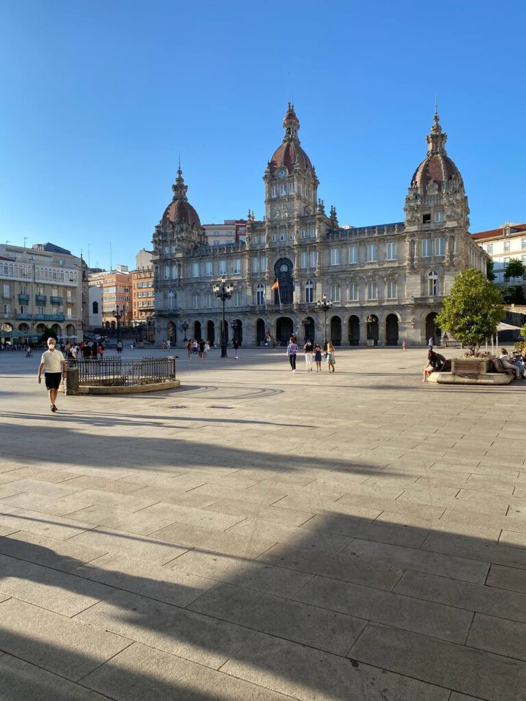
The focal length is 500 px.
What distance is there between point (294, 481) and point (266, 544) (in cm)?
180

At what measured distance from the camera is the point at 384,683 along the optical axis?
2.60 metres

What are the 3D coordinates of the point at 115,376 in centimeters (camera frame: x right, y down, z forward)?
(-505, 88, 1706)

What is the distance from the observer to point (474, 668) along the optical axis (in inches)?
107

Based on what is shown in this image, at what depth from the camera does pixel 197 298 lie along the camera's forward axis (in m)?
75.1

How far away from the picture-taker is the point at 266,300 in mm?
70125

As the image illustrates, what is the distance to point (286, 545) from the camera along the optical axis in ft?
13.9

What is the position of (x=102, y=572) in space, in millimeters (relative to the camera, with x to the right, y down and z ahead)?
(-1221, 1689, 3789)

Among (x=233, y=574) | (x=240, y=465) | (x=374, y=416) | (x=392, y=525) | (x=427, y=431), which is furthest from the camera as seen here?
(x=374, y=416)

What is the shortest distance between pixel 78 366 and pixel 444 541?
13.9 m

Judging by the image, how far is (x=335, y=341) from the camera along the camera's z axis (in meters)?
67.2

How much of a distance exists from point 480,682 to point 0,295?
78.1 metres

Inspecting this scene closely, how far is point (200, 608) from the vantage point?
3.30m

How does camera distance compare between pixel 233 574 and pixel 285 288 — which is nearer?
pixel 233 574

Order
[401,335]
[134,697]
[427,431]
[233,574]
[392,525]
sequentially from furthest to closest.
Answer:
[401,335]
[427,431]
[392,525]
[233,574]
[134,697]

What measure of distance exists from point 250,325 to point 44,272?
33032 millimetres

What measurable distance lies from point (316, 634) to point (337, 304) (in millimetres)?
62712

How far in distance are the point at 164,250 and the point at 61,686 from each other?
79.7 meters

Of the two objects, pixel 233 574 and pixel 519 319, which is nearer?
pixel 233 574

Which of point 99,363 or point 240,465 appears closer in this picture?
point 240,465

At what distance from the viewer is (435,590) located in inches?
139

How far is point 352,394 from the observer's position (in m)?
14.6

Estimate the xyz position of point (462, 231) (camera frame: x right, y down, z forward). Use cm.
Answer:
(2270, -1359, 5669)
